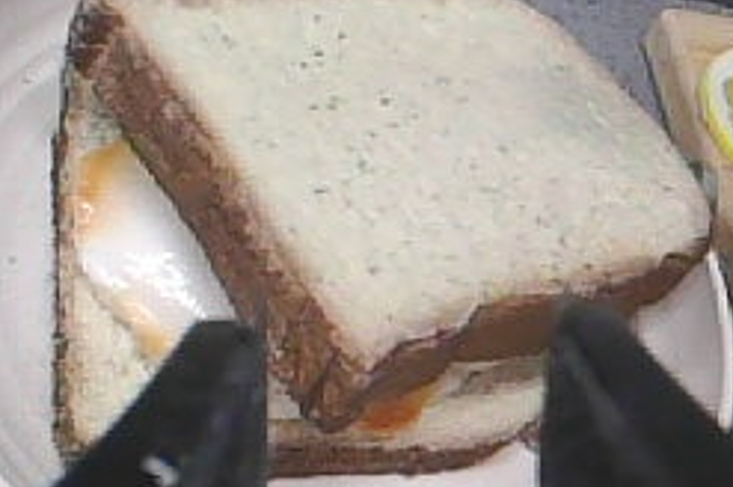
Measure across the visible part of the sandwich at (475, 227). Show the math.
Real size ≈ 14.8 cm
Edge pixels: (54, 227), (710, 227)
Size in pixels = 710 − 54 = 656 px
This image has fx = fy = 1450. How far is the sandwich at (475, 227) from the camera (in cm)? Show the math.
Depth = focal length × real size ÷ size in pixels = 1450 × 14.8 ÷ 656 = 32.7 cm
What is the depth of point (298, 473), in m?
0.303
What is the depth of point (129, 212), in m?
0.308
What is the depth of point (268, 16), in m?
0.330
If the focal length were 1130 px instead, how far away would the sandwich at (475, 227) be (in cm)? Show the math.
Depth = focal length × real size ÷ size in pixels = 1130 × 14.8 ÷ 656 = 25.5 cm
